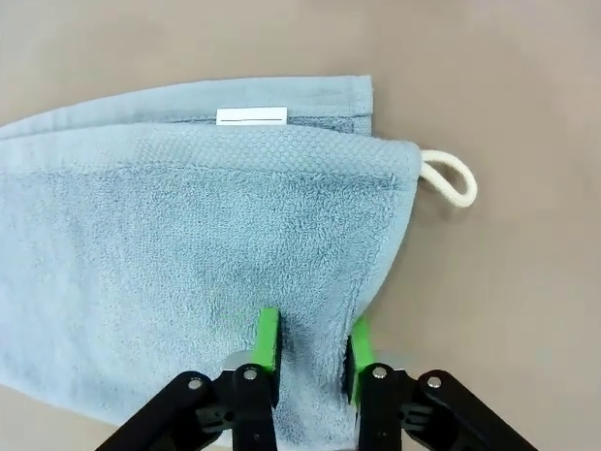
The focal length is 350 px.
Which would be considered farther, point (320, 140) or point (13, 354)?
point (13, 354)

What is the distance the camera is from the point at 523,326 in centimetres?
15.3

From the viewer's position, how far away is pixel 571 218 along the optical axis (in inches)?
5.60

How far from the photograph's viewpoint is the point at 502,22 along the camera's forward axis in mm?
130

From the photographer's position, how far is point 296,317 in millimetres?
148

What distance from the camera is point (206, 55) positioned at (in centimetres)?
14.5

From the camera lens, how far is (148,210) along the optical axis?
151 millimetres

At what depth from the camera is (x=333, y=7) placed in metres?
0.137

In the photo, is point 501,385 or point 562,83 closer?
point 562,83

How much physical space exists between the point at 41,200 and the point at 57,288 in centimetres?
5.0

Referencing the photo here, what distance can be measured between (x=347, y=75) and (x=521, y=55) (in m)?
0.088

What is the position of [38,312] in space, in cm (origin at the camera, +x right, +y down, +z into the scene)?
(-15.8, 5.2, 16.6)

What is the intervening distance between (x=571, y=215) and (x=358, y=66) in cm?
13.0

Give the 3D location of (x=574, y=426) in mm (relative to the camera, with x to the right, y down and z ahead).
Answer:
(192, 140, 161)

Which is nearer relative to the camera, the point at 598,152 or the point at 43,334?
the point at 598,152

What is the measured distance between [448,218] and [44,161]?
0.680 ft

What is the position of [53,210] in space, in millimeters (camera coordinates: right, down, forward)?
(-133, -8, 157)

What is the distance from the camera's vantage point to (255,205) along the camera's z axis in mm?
146

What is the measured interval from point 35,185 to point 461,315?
0.236 metres

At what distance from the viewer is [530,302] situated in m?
0.151

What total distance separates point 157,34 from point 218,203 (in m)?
0.091
